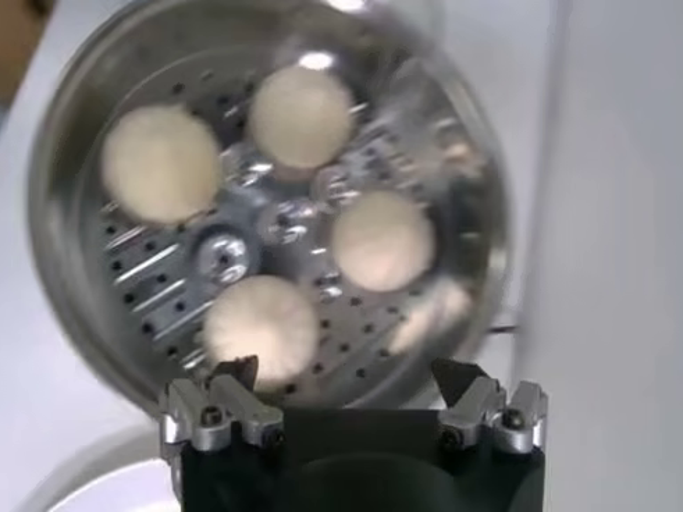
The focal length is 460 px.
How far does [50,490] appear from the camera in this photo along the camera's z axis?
0.388m

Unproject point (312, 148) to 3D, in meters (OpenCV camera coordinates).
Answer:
(-0.021, -0.077, 0.330)

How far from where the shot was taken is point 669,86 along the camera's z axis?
47.9 centimetres

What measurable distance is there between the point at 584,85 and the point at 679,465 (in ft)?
1.509

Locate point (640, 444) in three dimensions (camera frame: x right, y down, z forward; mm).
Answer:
(246, 155, 384)

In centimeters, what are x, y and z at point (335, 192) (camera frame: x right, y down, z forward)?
(-0.5, -5.0, 36.6)

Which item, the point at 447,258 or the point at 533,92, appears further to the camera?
the point at 533,92

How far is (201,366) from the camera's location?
31.0 cm

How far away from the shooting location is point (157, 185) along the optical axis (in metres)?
0.285

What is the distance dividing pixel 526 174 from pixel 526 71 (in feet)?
0.520

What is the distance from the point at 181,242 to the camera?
31.9 centimetres

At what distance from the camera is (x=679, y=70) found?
0.475 meters

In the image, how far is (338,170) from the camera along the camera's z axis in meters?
0.371

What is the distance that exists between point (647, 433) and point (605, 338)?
0.315ft

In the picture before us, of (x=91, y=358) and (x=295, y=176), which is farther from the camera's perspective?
(x=295, y=176)

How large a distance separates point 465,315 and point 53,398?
364 mm

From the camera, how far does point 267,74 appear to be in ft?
1.189

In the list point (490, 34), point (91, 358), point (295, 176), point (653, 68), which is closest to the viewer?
point (91, 358)

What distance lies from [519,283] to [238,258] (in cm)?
39.5

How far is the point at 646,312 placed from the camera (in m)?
0.422

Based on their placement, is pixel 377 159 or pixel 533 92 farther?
pixel 533 92

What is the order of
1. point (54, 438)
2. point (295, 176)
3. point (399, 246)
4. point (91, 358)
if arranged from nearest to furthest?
point (91, 358)
point (399, 246)
point (295, 176)
point (54, 438)

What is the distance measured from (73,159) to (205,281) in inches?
4.42
